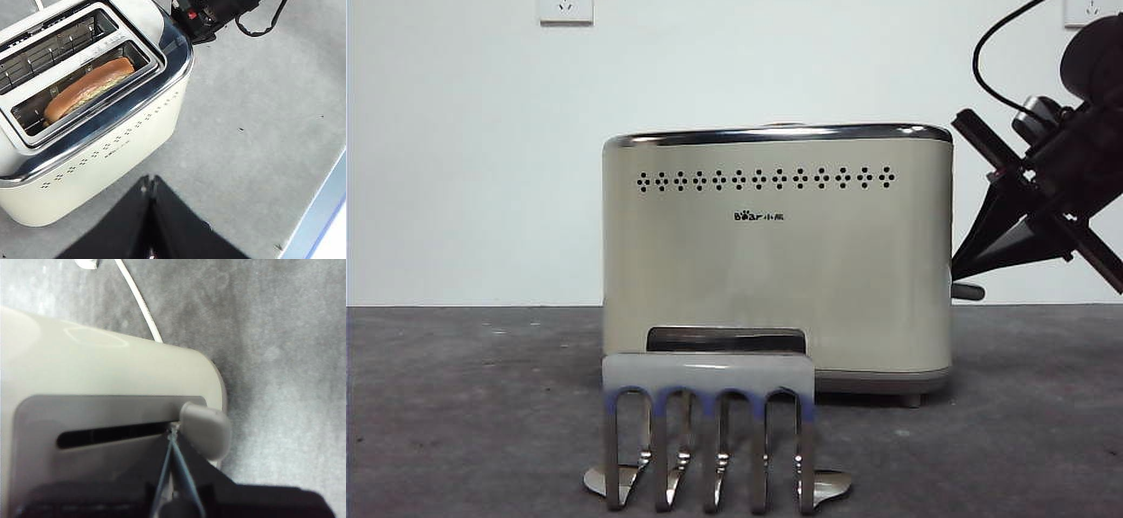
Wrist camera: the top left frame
Estimate depth: the spot at pixel <65, 175>.
a: 69.8 cm b: 38.6 cm c: 11.8 cm d: 21.3 cm
b: 38.6 cm
Range to the toaster seen at <98, 138>?
a: 36.9 cm b: 23.9 cm c: 15.5 cm
a: 36.9 cm
How distant is the toaster seen at <98, 138> from the spot at pixel <282, 258>?
a: 59.4 cm b: 118.8 cm c: 29.7 cm d: 14.9 cm
c: 29.7 cm
